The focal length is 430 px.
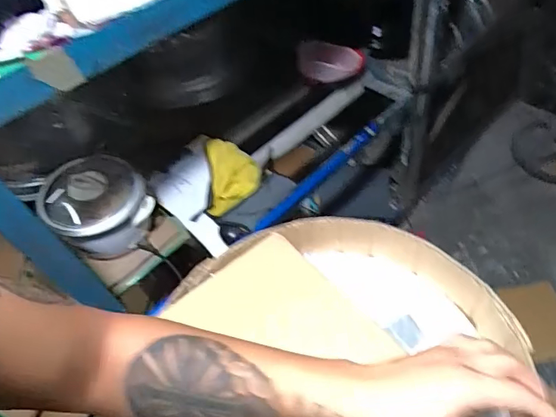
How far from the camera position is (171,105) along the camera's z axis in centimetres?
147.0

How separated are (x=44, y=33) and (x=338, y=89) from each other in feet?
3.14

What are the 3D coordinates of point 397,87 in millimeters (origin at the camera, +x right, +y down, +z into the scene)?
(382, -383, 1341)

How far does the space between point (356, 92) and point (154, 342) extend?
1149 millimetres

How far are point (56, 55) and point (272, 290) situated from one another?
1.239ft

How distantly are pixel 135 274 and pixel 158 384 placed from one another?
2.467 ft

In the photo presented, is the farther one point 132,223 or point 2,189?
point 132,223

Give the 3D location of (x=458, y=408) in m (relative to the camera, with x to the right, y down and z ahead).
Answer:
(0.131, 0.144, 0.302)

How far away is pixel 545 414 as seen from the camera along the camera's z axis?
30.2 centimetres

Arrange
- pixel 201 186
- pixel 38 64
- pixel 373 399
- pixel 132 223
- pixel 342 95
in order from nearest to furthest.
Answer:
pixel 373 399 < pixel 38 64 < pixel 132 223 < pixel 201 186 < pixel 342 95

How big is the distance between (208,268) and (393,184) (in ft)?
4.70

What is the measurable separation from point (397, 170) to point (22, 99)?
1.47 metres

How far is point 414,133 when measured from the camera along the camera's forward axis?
1.41 m

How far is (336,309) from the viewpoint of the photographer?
1.673ft

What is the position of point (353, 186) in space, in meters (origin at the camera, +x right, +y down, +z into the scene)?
(0.341, -0.096, 1.900)

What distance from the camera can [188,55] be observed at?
1392 millimetres

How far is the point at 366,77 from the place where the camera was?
1.36 metres

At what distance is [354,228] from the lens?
583mm

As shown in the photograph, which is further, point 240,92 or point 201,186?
point 240,92

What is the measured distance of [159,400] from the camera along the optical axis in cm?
36.1

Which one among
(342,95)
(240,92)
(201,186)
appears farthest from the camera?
(240,92)

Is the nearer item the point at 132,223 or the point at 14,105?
the point at 14,105

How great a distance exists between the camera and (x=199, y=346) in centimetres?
37.4
